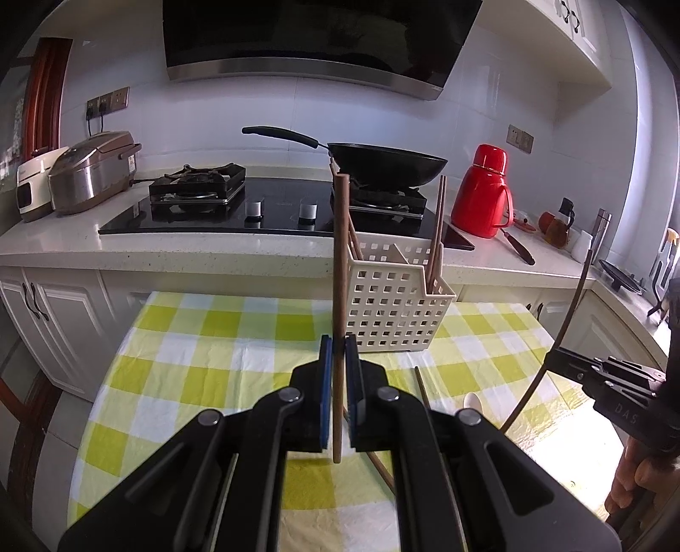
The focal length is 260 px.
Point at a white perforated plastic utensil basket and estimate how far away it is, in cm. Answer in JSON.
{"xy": [390, 311], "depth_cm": 32.2}
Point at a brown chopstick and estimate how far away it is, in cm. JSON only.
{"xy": [374, 459], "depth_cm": 22.3}
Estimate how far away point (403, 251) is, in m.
0.361
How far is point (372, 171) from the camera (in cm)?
53.2
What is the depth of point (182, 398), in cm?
24.6
